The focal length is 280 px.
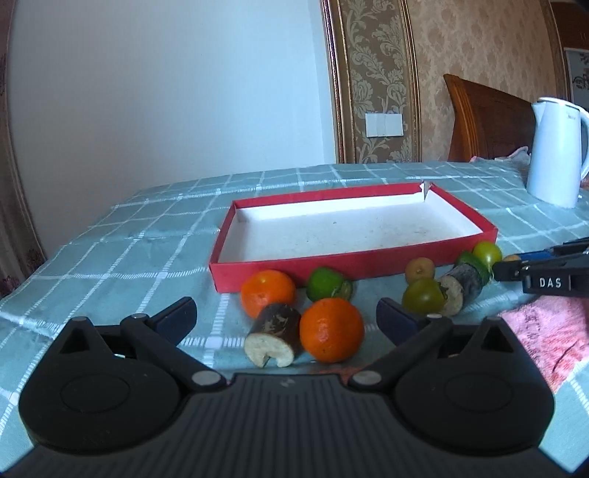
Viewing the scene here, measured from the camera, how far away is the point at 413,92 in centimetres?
90.3

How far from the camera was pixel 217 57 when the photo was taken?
0.76 meters

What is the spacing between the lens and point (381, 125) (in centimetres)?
91.6

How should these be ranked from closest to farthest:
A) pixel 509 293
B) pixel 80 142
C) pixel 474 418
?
pixel 474 418, pixel 509 293, pixel 80 142

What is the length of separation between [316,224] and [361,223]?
0.06 meters

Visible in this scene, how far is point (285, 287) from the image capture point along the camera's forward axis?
0.21m

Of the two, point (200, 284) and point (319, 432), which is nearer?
point (319, 432)

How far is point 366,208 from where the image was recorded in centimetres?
40.3

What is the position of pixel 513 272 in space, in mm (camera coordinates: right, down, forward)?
(196, 35, 175)

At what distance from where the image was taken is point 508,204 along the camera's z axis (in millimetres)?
384

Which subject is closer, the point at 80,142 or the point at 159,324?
the point at 159,324

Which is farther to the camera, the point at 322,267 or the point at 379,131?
the point at 379,131

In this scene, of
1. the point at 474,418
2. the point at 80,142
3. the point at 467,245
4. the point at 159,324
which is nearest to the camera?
the point at 474,418

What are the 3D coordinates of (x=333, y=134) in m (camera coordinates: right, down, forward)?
(0.160, -0.337, 0.890)

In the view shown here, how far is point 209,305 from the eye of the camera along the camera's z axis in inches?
9.31

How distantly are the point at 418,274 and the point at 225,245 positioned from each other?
8.13 inches

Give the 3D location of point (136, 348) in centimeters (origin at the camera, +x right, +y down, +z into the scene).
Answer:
(-5.0, 3.9, 7.6)

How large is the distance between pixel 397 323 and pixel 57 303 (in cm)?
35.3

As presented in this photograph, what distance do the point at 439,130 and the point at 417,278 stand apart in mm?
1140

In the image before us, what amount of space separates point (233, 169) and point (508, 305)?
88.6cm

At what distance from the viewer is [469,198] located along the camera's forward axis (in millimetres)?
423

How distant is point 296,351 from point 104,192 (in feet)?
3.12

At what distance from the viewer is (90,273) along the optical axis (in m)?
0.30
